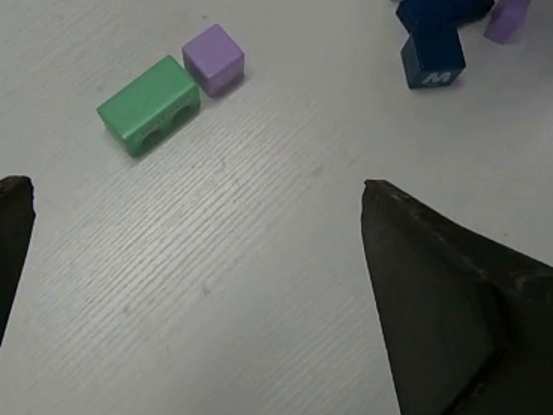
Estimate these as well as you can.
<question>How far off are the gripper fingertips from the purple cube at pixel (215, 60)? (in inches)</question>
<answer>Around 9.1 inches to the purple cube at pixel (215, 60).</answer>
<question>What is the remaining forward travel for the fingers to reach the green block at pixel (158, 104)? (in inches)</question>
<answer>It's 6.3 inches.</answer>
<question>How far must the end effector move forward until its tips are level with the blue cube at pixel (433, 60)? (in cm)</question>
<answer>Around 18.7 centimeters to go.</answer>
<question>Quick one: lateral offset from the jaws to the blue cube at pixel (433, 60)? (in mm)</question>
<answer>Estimate: 143 millimeters to the right.</answer>
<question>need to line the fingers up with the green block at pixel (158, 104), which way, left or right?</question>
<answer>My answer: left.</answer>
